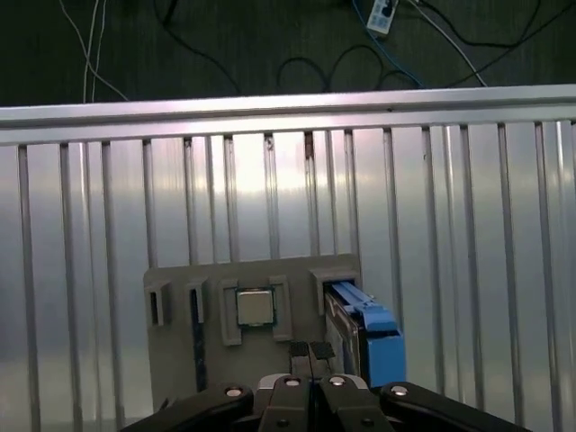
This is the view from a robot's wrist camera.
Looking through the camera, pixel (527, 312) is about 36 centimetres away.
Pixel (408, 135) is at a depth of 36 centimetres.
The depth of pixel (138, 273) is 35 centimetres.
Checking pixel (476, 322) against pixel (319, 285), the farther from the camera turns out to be pixel (476, 322).
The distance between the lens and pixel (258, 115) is 36 centimetres.
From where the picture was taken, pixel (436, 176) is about 36 centimetres away.
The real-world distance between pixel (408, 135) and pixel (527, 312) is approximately 22 centimetres.
